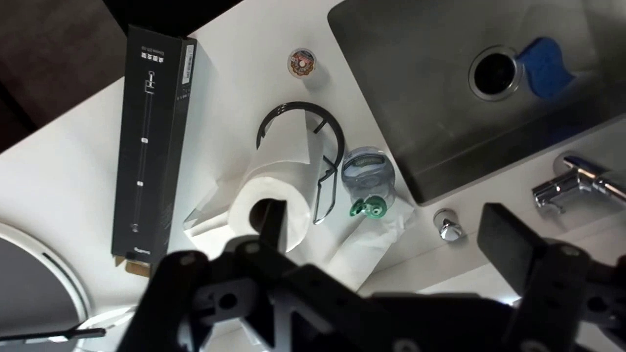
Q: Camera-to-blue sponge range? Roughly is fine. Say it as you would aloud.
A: twenty-nine inches
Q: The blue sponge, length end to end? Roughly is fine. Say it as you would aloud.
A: five inches
